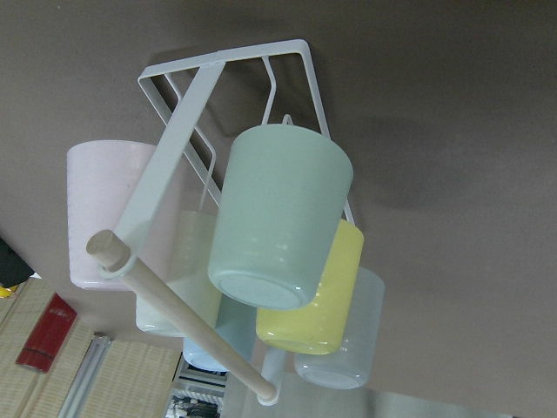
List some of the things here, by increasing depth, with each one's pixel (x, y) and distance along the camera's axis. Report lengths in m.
1. white cup rack: [117, 252], 0.180 m
2. pale green cup: [285, 188], 0.199 m
3. yellow cup: [318, 327], 0.241 m
4. blue cup: [235, 325], 0.309 m
5. red object: [39, 352], 0.701 m

